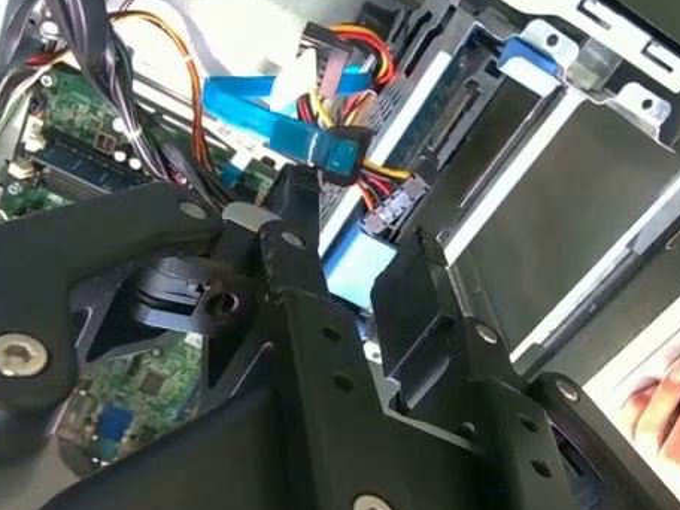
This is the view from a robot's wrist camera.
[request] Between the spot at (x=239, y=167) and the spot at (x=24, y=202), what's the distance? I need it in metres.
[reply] 0.148m.
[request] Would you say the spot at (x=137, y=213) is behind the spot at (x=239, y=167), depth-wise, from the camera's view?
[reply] Nope.
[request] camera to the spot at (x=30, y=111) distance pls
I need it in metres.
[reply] 0.313m.
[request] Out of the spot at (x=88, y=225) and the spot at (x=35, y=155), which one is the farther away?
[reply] The spot at (x=35, y=155).
